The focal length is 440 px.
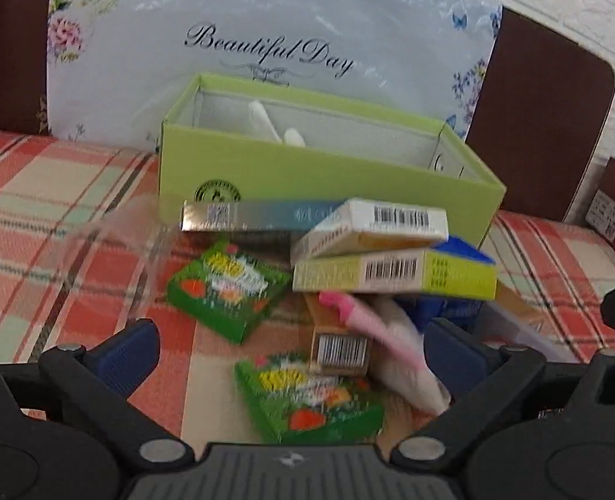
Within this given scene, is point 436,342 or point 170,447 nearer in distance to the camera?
point 170,447

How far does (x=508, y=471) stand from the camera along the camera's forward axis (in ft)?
0.176

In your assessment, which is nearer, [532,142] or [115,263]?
[115,263]

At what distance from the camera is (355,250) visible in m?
0.248

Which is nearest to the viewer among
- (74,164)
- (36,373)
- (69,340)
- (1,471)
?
(1,471)

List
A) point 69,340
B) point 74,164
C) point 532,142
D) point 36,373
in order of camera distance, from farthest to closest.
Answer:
1. point 532,142
2. point 74,164
3. point 69,340
4. point 36,373

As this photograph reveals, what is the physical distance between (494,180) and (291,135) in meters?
0.201

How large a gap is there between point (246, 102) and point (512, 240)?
0.323 metres

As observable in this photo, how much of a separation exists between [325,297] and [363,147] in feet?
0.917

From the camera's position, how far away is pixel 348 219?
0.236m

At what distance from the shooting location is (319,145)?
17.93 inches

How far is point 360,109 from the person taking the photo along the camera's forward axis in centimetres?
43.8

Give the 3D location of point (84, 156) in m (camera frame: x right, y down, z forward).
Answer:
(-0.224, -0.091, 0.396)

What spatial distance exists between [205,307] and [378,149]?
11.21 inches

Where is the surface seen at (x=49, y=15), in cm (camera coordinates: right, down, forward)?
(-26.2, -23.5, 34.5)

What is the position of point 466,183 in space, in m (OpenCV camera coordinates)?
(0.124, -0.050, 0.322)

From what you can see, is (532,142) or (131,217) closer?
(131,217)

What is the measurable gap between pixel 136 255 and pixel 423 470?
280 mm

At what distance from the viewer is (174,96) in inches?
16.49

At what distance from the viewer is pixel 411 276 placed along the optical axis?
20.4 centimetres

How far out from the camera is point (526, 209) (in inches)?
21.09

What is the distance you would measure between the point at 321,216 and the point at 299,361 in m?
0.110

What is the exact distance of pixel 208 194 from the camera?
0.317 meters
